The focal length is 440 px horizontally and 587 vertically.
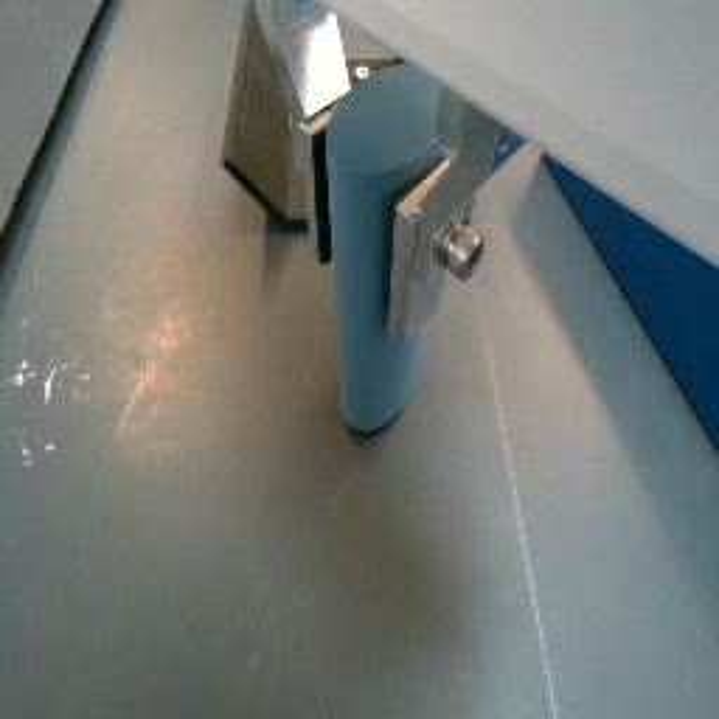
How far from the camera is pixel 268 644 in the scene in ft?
0.518

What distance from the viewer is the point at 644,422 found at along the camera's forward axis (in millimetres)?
198

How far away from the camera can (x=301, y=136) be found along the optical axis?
0.136 meters

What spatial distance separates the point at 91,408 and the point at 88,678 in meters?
0.084

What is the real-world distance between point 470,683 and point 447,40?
0.152 metres

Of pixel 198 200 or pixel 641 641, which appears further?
pixel 198 200

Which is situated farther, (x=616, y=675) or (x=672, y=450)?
(x=672, y=450)

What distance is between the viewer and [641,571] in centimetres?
17.1

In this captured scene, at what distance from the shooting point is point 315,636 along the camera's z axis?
0.523ft

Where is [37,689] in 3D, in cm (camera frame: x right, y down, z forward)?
(-10.9, 8.6, 15.1)

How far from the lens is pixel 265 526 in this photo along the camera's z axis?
17.6 centimetres

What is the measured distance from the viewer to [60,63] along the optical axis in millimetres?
283

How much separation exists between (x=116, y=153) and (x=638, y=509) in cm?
31.4

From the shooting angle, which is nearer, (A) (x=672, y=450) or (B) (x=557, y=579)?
(B) (x=557, y=579)

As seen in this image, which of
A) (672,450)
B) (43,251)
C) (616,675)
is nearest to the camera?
(616,675)

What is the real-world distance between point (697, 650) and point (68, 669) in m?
0.227

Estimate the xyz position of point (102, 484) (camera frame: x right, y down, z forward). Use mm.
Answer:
(-104, 39, 182)

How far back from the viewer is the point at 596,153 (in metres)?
0.064

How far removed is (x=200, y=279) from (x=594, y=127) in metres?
0.201

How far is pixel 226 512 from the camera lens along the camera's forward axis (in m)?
0.178

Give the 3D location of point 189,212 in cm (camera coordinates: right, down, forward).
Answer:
(-9.2, -6.3, 24.9)

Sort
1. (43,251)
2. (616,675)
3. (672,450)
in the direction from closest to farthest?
(616,675) < (672,450) < (43,251)

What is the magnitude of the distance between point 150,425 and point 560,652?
179 millimetres
